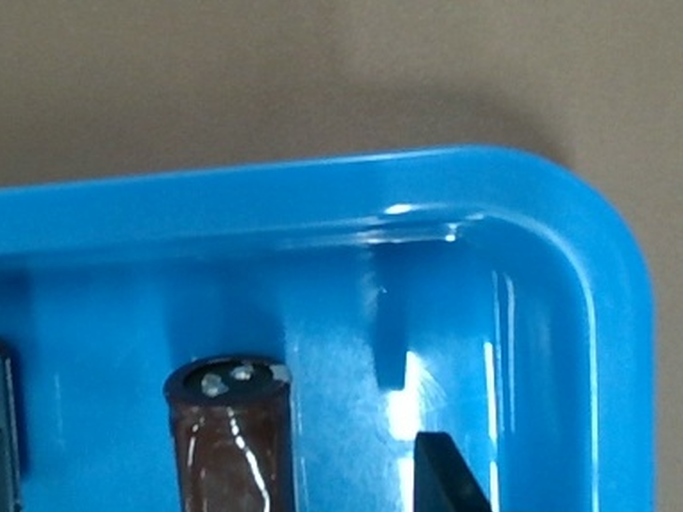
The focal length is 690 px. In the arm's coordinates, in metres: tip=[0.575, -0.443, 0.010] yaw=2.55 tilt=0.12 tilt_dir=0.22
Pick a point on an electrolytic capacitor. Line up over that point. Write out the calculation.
Electrolytic capacitor: at (243, 495)
Spot straight below the gripper: (210, 468)
Offset right in the image: about 0.010 m
Offset up in the image: about 0.003 m
Image right, in the arm's axes = (cos(yaw), sin(yaw)) = (cos(2.55), sin(2.55)) = (-0.830, 0.558)
Image up, in the arm's axes = (-sin(yaw), cos(yaw)) = (-0.558, -0.830)
Move = offset right * image right + offset up * image up = 0.010 * (-0.830, 0.558) + 0.003 * (-0.558, -0.830) = (-0.010, 0.003) m
Target = tip + move = (0.575, -0.443) + (-0.010, 0.003) = (0.565, -0.440) m
Length of the move = sqrt((-0.010)^2 + 0.003^2) = 0.010 m
Already lined up (within 0.02 m)? 0.010 < 0.02, so yes
